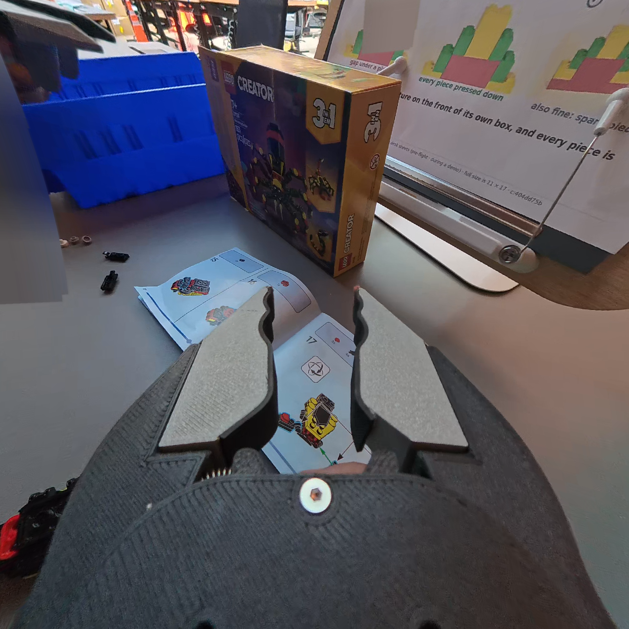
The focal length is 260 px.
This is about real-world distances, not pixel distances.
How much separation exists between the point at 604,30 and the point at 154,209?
39.6cm

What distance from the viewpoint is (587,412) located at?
6.98 inches

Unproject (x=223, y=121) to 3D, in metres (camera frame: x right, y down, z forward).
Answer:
(-0.089, -0.191, 0.260)

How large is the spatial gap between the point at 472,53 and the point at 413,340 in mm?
220

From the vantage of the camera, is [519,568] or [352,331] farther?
[352,331]

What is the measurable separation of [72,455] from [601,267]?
0.33 meters

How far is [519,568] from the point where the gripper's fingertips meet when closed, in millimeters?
128

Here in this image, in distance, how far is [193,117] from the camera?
1.026 feet

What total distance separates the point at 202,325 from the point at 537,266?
9.10 inches

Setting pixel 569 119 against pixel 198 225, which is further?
pixel 198 225

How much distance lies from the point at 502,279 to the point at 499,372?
105 millimetres

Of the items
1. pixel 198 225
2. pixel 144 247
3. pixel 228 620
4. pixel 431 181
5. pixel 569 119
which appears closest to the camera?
pixel 228 620

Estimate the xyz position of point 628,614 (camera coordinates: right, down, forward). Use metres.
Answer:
(0.142, 0.136, 0.119)

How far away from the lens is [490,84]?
17.7cm

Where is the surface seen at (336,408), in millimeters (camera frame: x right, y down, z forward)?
(14, 62, 173)

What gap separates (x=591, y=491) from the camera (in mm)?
149

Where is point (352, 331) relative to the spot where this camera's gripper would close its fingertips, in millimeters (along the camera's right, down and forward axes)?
(31, 28, 62)

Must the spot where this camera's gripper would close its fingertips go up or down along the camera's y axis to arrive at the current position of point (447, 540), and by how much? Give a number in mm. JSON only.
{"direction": "down", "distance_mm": 52}

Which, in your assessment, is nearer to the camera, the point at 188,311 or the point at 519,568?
the point at 519,568

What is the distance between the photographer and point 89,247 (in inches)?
10.76

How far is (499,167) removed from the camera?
0.18 m

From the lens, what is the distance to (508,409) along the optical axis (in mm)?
178

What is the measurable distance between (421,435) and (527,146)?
0.20 m

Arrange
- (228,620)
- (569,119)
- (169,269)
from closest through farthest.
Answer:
(228,620) < (569,119) < (169,269)

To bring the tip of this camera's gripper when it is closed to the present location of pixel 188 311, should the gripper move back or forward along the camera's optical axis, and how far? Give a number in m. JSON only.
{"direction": "forward", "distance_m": 0.052}

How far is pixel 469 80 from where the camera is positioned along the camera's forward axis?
185 millimetres

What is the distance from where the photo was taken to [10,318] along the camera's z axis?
215 millimetres
